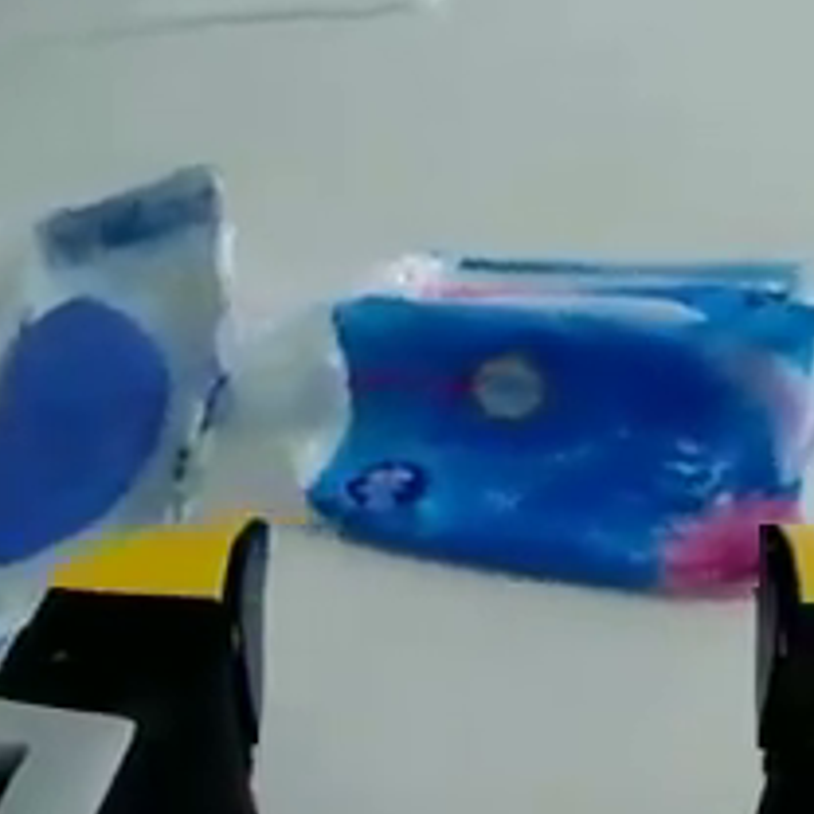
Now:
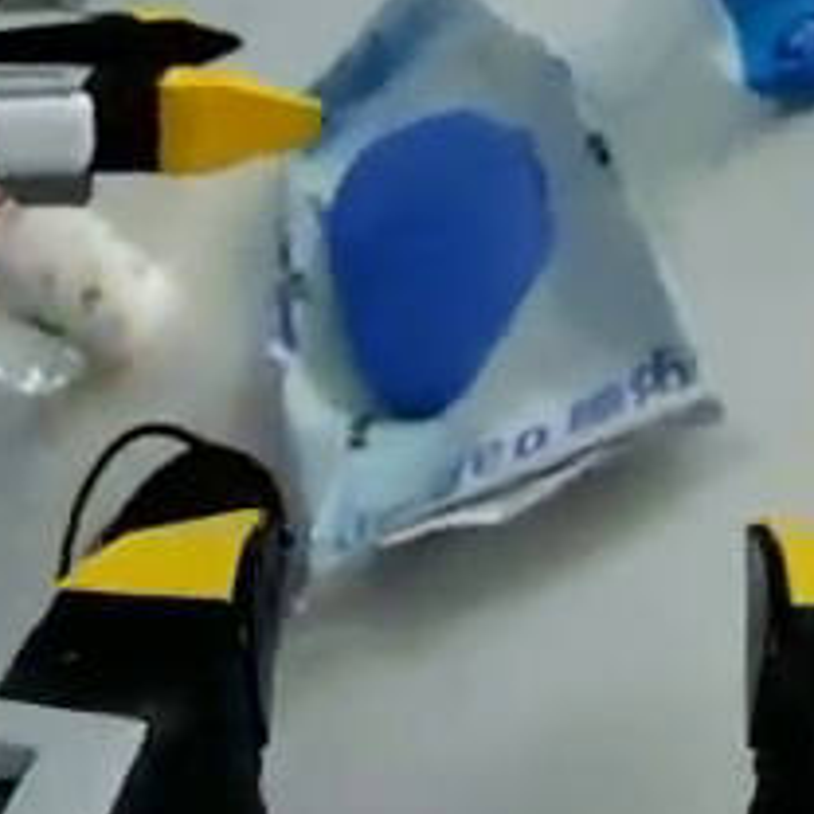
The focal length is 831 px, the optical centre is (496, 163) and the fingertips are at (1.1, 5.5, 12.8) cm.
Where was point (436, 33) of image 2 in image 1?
[175, 233]
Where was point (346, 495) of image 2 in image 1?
out of view
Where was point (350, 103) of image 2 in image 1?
[94, 241]
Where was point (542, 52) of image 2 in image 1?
[217, 323]
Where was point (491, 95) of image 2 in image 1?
[169, 325]
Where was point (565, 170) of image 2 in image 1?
[168, 445]
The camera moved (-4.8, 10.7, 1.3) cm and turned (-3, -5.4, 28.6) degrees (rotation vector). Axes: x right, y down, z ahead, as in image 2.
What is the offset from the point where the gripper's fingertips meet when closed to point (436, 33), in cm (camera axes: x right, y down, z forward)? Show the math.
Same point in image 1: (175, 233)
Lens distortion: large, but it mostly cancels out here
With the camera's turn undone = (175, 233) rotated by (3, 5.4, -28.6) degrees = (320, 311)
Disparity in y = 311 - 33 = 278 px
Pixels from centre = 311 - 163 = 148 px
Depth = (focal length * move down - pixels from centre * move ahead) / disparity = (831 * 10.7 - 148 * 1.3) / 278 = (8891.7 - 192.4) / 278 = 8699.3 / 278 = 31.3 cm
Right of the camera = (x - centre x) * depth / focal length = (436 - 496) * 31.3 / 831 = -2.3 cm
Down from the camera = (y - centre y) * depth / focal length = (33 - 163) * 31.3 / 831 = -4.9 cm
From the fingertips = (right, down, depth) - fingertips = (-2.3, -4.9, 31.3) - (1.1, 5.5, 12.8) = (-3.4, -10.4, 18.5) cm
Between the fingers? no
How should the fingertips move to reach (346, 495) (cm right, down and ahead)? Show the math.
Same point in image 1: out of view, so can't triangulate
Depth: about 19.6 cm
Right of the camera: about -3.8 cm
Down from the camera: about 8.4 cm
From the fingertips = (right, down, depth) - fingertips = (-3.8, 8.4, 19.6) - (1.1, 5.5, 12.8) = (-4.9, 2.9, 6.8) cm
Between the fingers? no
